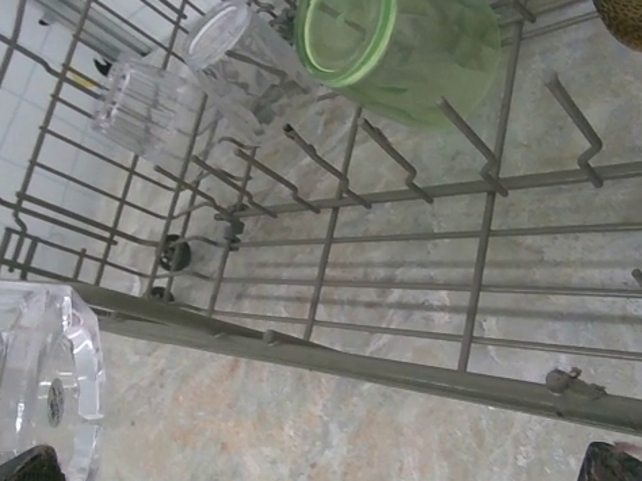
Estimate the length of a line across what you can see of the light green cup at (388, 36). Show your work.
True size ≈ 11.3 cm
Edges: (301, 2), (492, 77)
Size in pixels = √((492 - 301)² + (77 - 2)²) = 205 px
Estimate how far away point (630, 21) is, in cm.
21.9
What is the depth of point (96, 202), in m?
0.736
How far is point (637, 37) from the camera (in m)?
0.227
